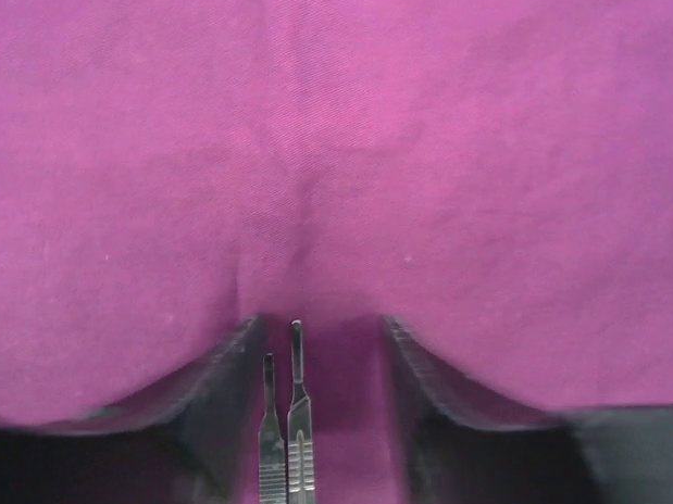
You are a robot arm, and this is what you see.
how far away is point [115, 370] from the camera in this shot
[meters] ~0.147 m
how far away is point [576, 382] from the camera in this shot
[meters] ~0.171 m
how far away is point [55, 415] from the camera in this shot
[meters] ~0.146 m
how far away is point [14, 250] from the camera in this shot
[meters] ~0.138 m
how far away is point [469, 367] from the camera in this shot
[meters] ~0.164 m
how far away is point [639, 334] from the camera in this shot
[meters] ~0.172 m
